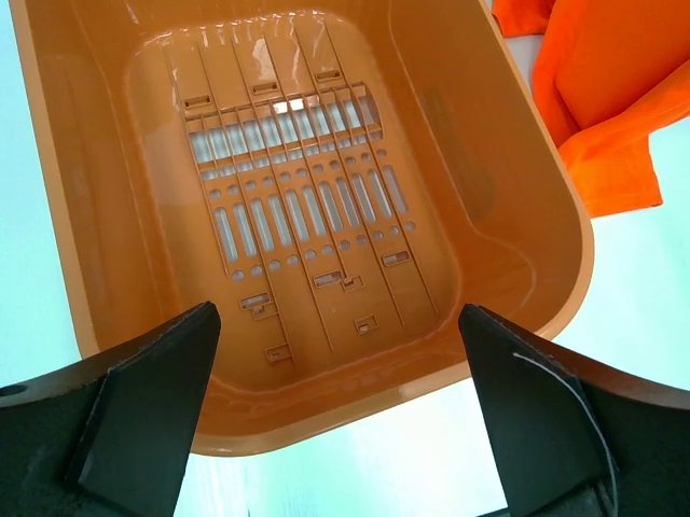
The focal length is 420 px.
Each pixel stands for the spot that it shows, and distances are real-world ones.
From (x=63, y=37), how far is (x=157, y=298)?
0.181m

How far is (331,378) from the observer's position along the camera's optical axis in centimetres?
33.0

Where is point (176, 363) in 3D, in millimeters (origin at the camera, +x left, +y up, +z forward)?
(46, -27, 113)

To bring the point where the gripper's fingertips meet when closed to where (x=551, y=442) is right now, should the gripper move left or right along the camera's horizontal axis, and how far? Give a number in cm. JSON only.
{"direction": "right", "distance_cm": 4.5}

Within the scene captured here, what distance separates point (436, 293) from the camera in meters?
0.373

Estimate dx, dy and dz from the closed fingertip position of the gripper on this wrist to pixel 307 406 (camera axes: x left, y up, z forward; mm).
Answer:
(19, -58, 74)

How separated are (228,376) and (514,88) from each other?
28.9 cm

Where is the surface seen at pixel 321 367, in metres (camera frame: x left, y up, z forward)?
(0.020, -0.085, 0.341)

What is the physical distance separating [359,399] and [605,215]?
1.241 ft

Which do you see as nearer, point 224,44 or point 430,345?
point 430,345

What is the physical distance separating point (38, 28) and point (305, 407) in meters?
0.258

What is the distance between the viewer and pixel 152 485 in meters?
0.100

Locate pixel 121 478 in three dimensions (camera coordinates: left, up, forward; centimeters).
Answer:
(4.7, -4.5, 8.6)

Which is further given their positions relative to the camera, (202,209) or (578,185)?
(578,185)

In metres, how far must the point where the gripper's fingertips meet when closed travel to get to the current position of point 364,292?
0.216

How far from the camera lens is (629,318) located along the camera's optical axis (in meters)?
0.415

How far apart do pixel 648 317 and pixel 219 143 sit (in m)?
0.452

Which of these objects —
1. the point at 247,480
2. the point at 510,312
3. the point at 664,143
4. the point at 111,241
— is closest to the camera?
the point at 111,241

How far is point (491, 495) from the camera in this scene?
1.159ft

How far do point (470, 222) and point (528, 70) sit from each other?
0.825 feet

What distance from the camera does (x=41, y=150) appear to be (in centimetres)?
20.7

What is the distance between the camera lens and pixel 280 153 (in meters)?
0.388

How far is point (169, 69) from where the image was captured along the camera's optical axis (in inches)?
15.27

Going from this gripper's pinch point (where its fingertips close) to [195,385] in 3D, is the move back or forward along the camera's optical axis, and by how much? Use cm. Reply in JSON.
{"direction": "back", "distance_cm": 2.2}

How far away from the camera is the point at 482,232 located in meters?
0.336

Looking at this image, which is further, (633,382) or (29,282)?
(29,282)

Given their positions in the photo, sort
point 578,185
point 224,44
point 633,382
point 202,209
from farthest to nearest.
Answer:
point 578,185 > point 224,44 > point 202,209 > point 633,382
